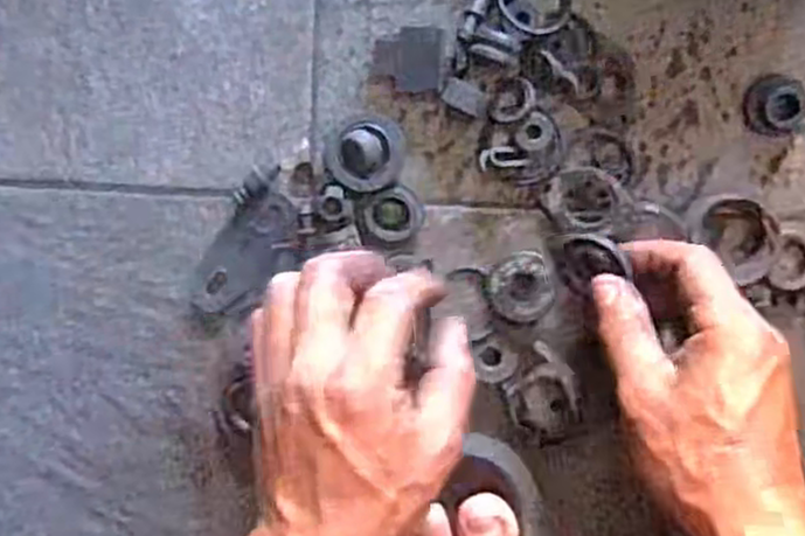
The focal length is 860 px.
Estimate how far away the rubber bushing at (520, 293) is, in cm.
43.7
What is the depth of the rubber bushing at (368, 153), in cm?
43.1
